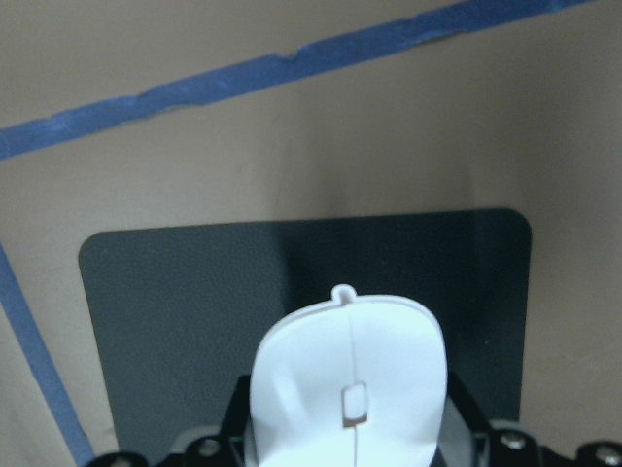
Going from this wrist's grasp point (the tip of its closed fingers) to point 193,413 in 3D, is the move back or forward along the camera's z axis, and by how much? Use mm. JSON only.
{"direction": "forward", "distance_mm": 24}

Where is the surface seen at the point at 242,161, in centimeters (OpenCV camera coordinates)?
(-2.5, -2.5, 15.8)

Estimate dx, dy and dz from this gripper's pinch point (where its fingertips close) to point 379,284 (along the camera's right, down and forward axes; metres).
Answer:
(0.013, -0.039, 0.008)

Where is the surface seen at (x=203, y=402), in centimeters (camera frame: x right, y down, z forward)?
(-4.4, 6.8, 18.3)

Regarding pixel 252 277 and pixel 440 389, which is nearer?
pixel 440 389

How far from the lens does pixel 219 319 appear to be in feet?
0.567

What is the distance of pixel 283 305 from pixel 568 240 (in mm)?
106

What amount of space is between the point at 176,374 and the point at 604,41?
0.193 m

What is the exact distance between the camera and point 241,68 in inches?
5.90

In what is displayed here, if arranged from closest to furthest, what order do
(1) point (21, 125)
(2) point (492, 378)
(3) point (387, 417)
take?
(3) point (387, 417), (1) point (21, 125), (2) point (492, 378)

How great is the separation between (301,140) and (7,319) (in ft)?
0.442

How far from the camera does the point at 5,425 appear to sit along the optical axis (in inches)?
7.46

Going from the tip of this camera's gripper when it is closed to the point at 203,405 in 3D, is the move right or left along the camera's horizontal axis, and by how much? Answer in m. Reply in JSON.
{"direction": "left", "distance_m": 0.056}

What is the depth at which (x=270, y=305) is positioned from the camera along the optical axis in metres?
0.171

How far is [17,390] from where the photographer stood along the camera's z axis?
185 millimetres

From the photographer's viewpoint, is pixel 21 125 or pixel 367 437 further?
pixel 21 125

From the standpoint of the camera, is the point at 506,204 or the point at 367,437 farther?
the point at 506,204

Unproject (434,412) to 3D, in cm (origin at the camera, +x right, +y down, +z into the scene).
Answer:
(3.7, 5.4, 13.6)

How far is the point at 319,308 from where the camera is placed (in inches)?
5.03

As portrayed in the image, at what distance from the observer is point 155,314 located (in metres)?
0.173

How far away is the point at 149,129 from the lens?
15.6 cm

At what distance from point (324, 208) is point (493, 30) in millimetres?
80

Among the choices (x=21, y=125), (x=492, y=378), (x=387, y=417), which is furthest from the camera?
(x=492, y=378)

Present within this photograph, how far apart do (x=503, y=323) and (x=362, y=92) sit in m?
0.100

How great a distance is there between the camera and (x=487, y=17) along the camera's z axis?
0.144 m

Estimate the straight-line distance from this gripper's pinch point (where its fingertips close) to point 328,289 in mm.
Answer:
38

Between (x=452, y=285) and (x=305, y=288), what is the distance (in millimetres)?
54
